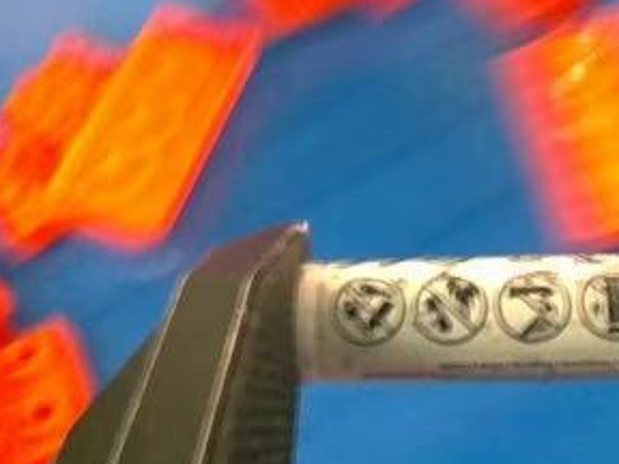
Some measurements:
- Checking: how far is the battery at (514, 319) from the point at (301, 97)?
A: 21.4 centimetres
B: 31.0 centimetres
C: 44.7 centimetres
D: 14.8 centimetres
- D: 14.8 centimetres
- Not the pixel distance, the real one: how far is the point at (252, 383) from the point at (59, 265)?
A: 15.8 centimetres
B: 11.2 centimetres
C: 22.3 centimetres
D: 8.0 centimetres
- A: 15.8 centimetres
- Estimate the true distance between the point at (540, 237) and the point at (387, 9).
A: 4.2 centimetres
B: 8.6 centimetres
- B: 8.6 centimetres
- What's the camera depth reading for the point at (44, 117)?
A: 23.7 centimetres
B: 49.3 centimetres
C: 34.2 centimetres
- A: 23.7 centimetres
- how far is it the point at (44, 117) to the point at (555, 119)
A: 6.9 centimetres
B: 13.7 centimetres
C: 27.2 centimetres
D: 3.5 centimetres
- B: 13.7 centimetres
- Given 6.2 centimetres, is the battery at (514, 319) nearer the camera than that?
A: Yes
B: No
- B: No
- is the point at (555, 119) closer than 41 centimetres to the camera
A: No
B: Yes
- B: Yes
